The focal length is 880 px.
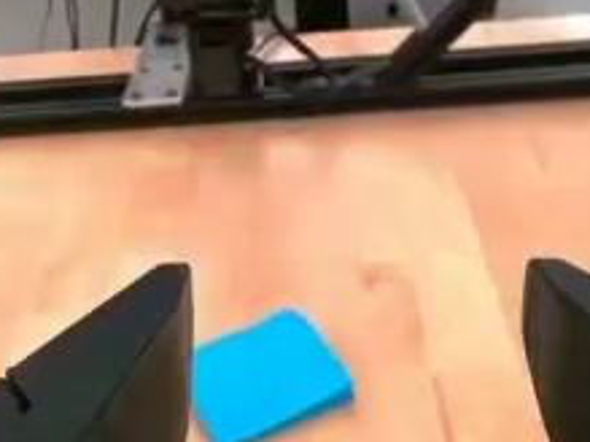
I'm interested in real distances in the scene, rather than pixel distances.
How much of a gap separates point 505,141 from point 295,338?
27.7 cm

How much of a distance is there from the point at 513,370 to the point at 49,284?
0.287 meters

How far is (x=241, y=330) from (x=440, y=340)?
110 mm

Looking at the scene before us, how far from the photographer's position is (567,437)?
97 mm

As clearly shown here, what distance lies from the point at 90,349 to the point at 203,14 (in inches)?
25.80

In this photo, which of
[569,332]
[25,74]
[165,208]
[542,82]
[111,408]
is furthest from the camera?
[25,74]

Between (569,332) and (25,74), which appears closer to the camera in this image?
(569,332)

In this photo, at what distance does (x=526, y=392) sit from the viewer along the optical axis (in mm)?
454

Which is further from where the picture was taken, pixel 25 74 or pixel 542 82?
pixel 25 74

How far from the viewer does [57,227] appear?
61.2 cm

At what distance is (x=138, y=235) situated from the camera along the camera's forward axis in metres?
0.595

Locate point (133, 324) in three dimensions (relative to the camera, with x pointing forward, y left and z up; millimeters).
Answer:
(87, 16, -10)

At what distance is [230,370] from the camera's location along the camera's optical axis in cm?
46.9

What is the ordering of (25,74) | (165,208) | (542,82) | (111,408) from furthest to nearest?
(25,74)
(542,82)
(165,208)
(111,408)

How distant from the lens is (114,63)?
821 mm

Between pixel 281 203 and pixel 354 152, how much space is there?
86mm

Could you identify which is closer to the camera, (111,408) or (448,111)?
(111,408)

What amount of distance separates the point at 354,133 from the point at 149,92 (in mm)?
179

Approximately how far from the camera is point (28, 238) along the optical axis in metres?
0.604

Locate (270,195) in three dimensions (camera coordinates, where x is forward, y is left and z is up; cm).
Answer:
(62.7, 1.8, 2.0)

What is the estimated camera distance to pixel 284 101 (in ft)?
2.360

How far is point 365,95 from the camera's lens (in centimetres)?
71.8

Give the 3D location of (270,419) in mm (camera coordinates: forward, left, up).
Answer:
(442, 13, -97)
